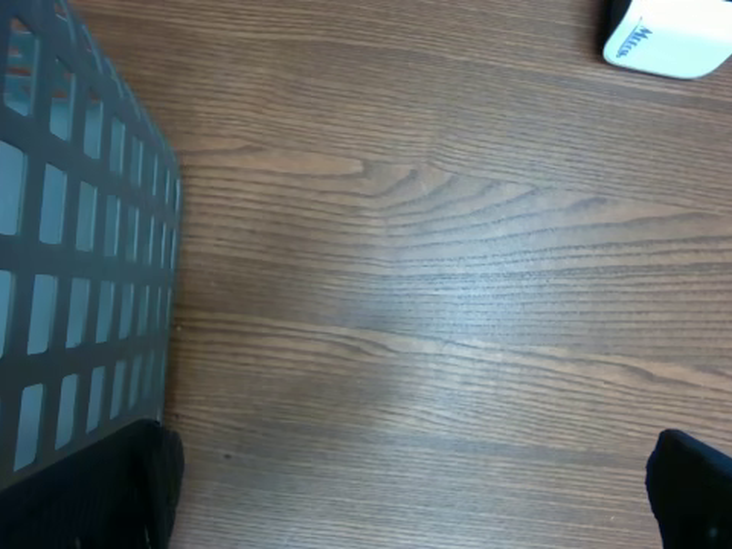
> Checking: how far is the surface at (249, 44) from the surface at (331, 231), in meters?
0.151 m
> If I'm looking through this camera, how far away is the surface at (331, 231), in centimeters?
36.3 cm
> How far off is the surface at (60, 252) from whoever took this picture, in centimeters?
18.3 cm
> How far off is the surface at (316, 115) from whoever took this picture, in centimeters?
36.9 cm
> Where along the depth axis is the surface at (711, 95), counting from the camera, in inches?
14.6 in
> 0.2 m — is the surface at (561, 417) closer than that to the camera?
no
